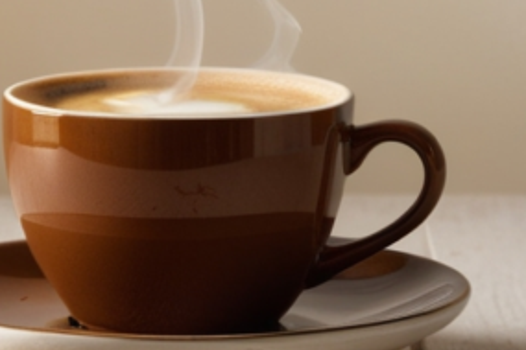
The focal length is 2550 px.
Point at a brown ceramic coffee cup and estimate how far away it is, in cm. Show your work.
Pixel: (194, 194)
Opposite edges: (13, 194), (442, 190)
Apparent size = √((442 − 13)² + (194 − 190)²) = 429 px
True size ≈ 11.2 cm
Depth = focal length × true size / apparent size = 2550 × 11.2 / 429 = 66.6 cm
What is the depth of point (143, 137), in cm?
65.8
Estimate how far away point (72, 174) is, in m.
0.668
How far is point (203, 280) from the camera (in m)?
0.667
